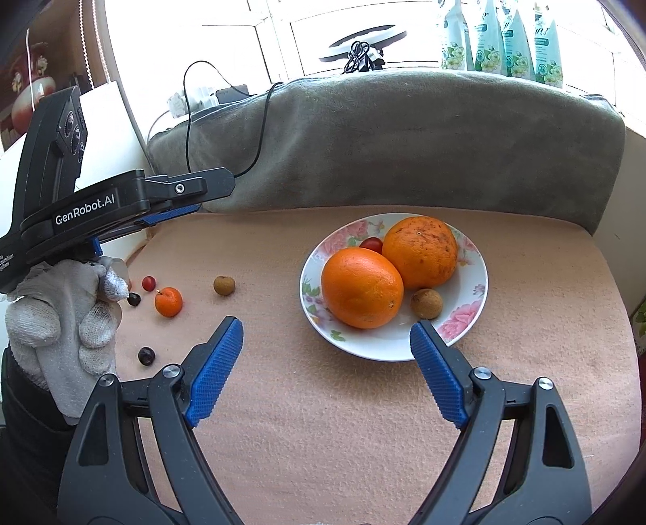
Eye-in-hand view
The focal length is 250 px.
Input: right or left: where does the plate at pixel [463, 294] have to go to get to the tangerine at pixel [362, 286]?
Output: Left
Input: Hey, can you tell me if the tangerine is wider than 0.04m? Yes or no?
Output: Yes
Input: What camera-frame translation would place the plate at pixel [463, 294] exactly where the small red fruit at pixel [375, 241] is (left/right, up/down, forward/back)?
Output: Left: 0.071m; up: 0.049m; forward: 0.058m
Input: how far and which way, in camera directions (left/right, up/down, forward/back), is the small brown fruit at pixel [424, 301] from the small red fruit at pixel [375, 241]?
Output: Right: 0.031m; down: 0.053m; back: 0.060m
